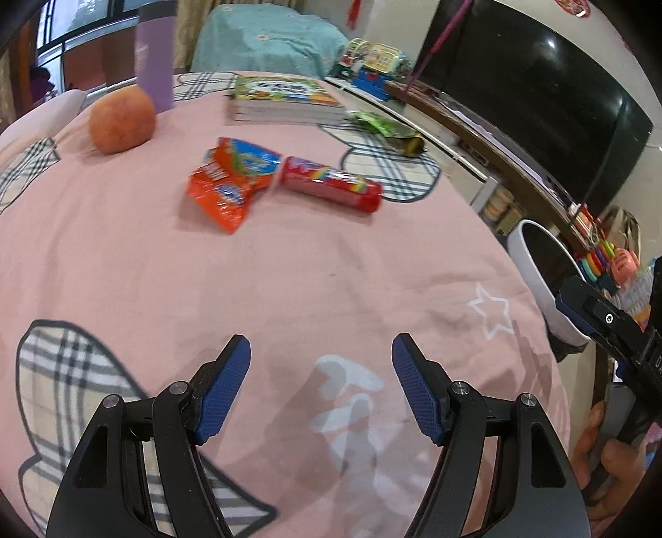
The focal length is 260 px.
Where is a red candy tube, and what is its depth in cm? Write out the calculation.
Position in the image: (331, 184)
Edge pixels: (281, 169), (381, 200)
Size in the image = sqrt((381 - 281)^2 + (200 - 169)^2) = 105 px
True size ≈ 8.8 cm
Depth = focal length * true size / size in the image = 260 * 8.8 / 105 = 21.8 cm
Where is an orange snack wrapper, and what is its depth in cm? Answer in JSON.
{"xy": [228, 186], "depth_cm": 18.2}
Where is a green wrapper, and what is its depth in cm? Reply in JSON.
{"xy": [385, 128], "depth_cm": 32.2}
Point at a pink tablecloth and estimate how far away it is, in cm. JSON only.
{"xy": [290, 282], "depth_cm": 16.5}
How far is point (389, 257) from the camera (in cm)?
19.8
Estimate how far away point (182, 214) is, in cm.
17.7
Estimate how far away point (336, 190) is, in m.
0.206
